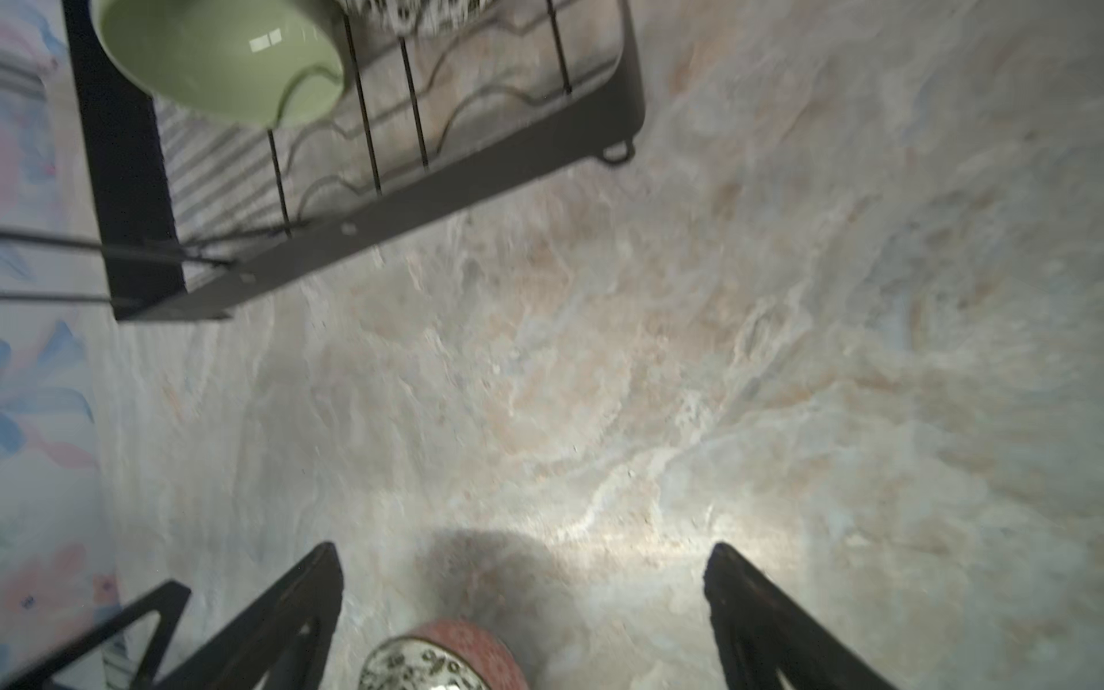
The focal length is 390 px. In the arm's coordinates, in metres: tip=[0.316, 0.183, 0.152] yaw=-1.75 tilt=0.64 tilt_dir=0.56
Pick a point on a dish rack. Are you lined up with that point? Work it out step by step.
Dish rack: pixel (227, 209)
Spot straight below the gripper: (640, 441)
Offset right in the picture ≈ -0.371 m
Offset up in the picture ≈ 0.165 m
Picture right, in the arm's axes = (cos(yaw), sin(yaw)) = (cos(-1.75), sin(-1.75)) = (-0.178, -0.984)
Picture up, in the arm's axes = (-sin(yaw), cos(yaw)) = (0.984, -0.178)
Move = offset right × picture right + offset up × picture up = -0.371 × (-0.178, -0.984) + 0.165 × (0.984, -0.178) = (0.228, 0.336) m
Goal = tip + move = (0.316, 0.183) + (0.228, 0.336) = (0.544, 0.519) m
Length of the move = √(0.228² + 0.336²) = 0.406 m
Lined up (within 0.02 m)? 0.406 ≥ 0.02, so no
